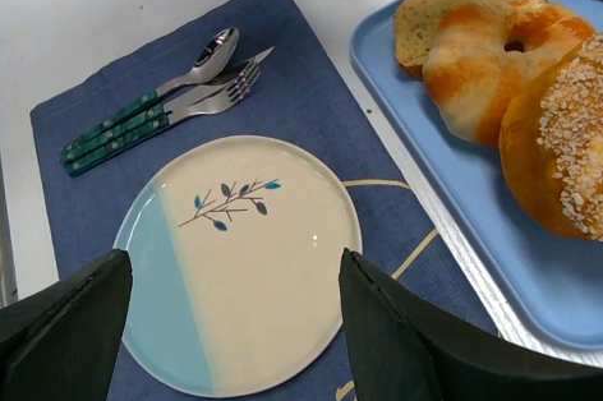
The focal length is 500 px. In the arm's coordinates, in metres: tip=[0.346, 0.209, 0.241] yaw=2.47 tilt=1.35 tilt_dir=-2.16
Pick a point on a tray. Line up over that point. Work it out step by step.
Tray: at (589, 295)
Going straight down, the gripper lands at: (345, 364)
Offset right in the picture ≈ 0.153 m
Offset up in the picture ≈ 0.035 m
Picture right, in the arm's axes = (cos(yaw), sin(yaw)) = (cos(2.47), sin(2.47)) = (-0.783, 0.622)
Picture up, in the arm's axes = (-sin(yaw), cos(yaw)) = (-0.622, -0.783)
Move = offset right × picture right + offset up × picture up = 0.153 × (-0.783, 0.622) + 0.035 × (-0.622, -0.783) = (-0.142, 0.068) m
Target = tip + move = (0.346, 0.209) + (-0.142, 0.068) = (0.204, 0.277) m
Length of the move = √((-0.142)² + 0.068²) = 0.157 m
Lined up before moving (within 0.02 m)? 0.157 ≥ 0.02, so no
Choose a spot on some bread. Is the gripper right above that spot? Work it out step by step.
Bread: at (418, 14)
Going straight down, the gripper lands at: (345, 364)
Offset right in the picture ≈ 0.080 m
Offset up in the picture ≈ 0.261 m
Picture right, in the arm's axes = (cos(yaw), sin(yaw)) = (cos(2.47), sin(2.47)) = (-0.783, 0.622)
Picture up, in the arm's axes = (-sin(yaw), cos(yaw)) = (-0.622, -0.783)
Move = offset right × picture right + offset up × picture up = 0.080 × (-0.783, 0.622) + 0.261 × (-0.622, -0.783) = (-0.225, -0.155) m
Target = tip + move = (0.346, 0.209) + (-0.225, -0.155) = (0.121, 0.054) m
Length of the move = √((-0.225)² + (-0.155)²) = 0.273 m
Lined up (within 0.02 m)? 0.273 ≥ 0.02, so no
